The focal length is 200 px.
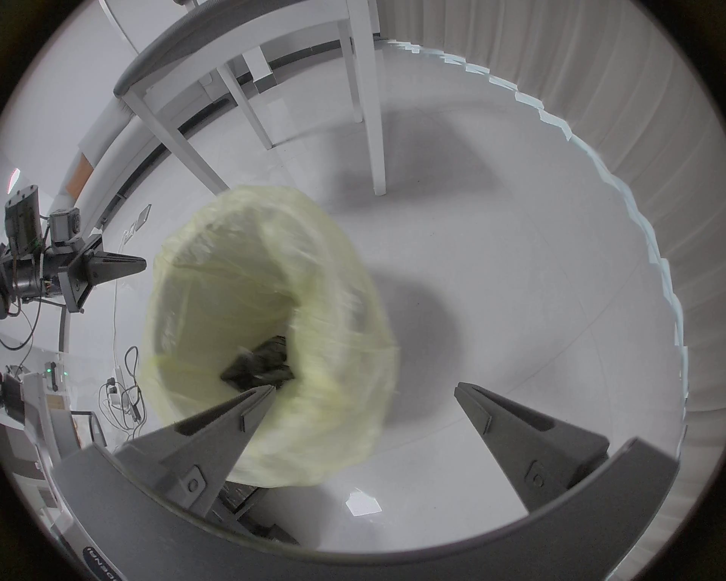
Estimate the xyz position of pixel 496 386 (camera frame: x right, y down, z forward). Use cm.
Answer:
(24.5, 17.5, 29.5)

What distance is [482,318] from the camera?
0.333 metres

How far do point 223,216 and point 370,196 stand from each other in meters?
0.369

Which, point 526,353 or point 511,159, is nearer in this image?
point 526,353

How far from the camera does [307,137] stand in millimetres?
559

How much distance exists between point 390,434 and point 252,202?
38.9 centimetres

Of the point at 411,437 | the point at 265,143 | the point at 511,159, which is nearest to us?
the point at 411,437

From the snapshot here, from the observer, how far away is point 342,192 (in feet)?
1.499

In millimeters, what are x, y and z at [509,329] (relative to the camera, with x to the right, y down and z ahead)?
(281, 73, 318)

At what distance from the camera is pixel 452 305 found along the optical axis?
0.348 meters

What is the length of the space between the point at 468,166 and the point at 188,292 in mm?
635

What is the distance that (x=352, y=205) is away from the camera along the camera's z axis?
44.0cm

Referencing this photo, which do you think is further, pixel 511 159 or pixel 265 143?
pixel 265 143

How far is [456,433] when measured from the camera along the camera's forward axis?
283 mm

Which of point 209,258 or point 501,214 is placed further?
point 501,214

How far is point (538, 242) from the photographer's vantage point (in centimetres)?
35.3

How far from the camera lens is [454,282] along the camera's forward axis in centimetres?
35.9

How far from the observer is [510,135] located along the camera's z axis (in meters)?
0.460

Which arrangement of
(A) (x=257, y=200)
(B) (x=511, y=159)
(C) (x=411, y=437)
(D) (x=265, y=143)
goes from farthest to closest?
(D) (x=265, y=143) → (B) (x=511, y=159) → (C) (x=411, y=437) → (A) (x=257, y=200)

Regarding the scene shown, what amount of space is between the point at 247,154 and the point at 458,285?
2.789ft

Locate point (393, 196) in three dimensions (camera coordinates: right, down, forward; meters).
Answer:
(0.072, -0.223, 0.433)

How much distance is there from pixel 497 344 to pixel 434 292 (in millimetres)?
157

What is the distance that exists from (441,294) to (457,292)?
33 millimetres
